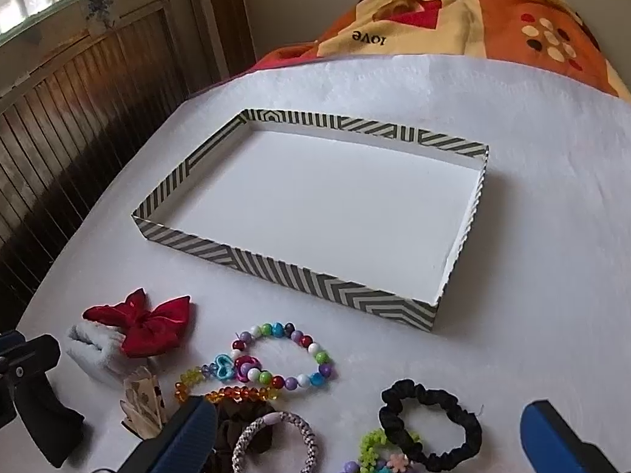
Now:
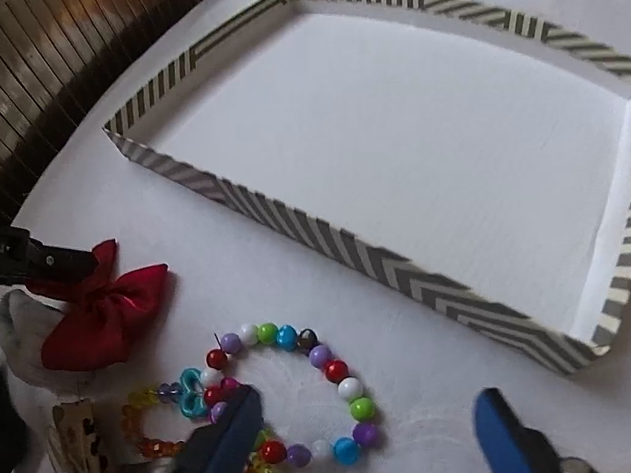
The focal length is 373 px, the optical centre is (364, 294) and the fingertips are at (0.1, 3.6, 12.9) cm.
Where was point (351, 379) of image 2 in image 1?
[314, 344]
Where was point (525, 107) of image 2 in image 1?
[404, 190]
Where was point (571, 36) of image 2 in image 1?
[437, 136]
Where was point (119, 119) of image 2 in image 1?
[142, 210]
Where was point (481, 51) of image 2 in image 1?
[379, 152]
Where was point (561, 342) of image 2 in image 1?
[414, 304]
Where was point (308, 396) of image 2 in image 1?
[292, 358]
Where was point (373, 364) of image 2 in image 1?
[326, 338]
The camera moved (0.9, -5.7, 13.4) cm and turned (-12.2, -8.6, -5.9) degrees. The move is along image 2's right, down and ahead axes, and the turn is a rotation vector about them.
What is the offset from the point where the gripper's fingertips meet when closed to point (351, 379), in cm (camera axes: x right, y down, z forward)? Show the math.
Same point in image 1: (314, 344)
Lens distortion: small
Without the rotation = (314, 344) rotated by (12.2, 8.6, 5.9) degrees = (370, 262)
Disparity in y = 262 - 379 = -117 px
Pixels from centre = 262 - 294 = -32 px
Depth = (focal length * move down - pixels from centre * move ahead) / disparity = (373 * (-5.7) - (-32) * 13.4) / (-117) = (-2126.1 - (-428.8)) / (-117) = -1697.3 / (-117) = 14.5 cm
Right of the camera = (x - centre x) * depth / focal length = (351 - 364) * 14.5 / 373 = -0.5 cm
Down from the camera = (y - centre y) * depth / focal length = (379 - 294) * 14.5 / 373 = 3.3 cm
Offset = (right, down, depth) - fingertips = (-0.5, 3.3, 14.5) - (0.1, 3.6, 12.9) = (-0.6, -0.3, 1.6) cm
Would closing now pinch that exact spot? no
